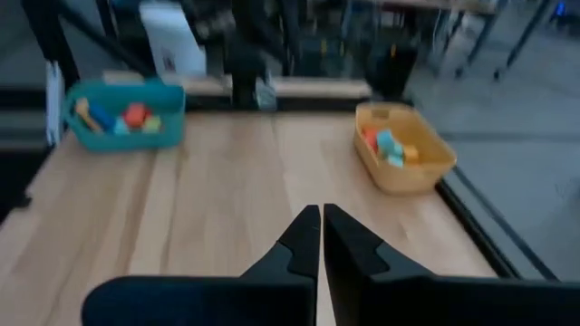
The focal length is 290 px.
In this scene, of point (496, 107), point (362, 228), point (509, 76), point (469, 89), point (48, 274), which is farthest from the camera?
point (509, 76)

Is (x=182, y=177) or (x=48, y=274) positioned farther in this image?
(x=182, y=177)

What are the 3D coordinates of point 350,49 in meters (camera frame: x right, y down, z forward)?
(0.496, -0.960, 2.457)

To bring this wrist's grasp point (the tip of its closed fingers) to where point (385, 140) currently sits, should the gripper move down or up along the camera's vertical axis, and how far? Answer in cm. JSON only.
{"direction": "up", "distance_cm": 6.6}

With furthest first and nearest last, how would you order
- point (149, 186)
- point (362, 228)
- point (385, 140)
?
point (385, 140)
point (149, 186)
point (362, 228)

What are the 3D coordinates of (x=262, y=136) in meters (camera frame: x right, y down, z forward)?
(-0.063, -0.061, 0.653)

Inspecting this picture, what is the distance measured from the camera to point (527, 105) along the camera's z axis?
116.05 inches

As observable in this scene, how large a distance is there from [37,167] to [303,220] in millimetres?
610

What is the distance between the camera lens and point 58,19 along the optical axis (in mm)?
522

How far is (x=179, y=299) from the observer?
3.6cm

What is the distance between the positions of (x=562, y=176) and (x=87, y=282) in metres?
2.860

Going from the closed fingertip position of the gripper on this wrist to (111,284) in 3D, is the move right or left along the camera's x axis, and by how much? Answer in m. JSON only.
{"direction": "left", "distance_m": 0.033}

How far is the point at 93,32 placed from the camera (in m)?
0.544

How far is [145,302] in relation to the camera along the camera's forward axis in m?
0.037

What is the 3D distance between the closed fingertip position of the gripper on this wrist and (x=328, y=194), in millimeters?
437

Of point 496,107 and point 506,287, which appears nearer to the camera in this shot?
point 506,287

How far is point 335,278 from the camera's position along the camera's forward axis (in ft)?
0.270

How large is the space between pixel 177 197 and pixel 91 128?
24.0 cm

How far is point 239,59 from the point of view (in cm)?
63.7

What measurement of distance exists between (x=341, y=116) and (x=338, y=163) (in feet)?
0.631

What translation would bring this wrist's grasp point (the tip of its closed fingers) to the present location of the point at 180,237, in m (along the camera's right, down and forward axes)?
(-0.174, 0.091, 0.326)

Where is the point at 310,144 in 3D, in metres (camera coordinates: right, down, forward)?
(0.043, -0.043, 0.650)

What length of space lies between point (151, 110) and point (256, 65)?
0.815ft

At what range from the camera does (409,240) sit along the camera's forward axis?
481 mm

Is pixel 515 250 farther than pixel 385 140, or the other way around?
pixel 515 250

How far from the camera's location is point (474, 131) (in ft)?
8.165

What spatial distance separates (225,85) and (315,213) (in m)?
0.735
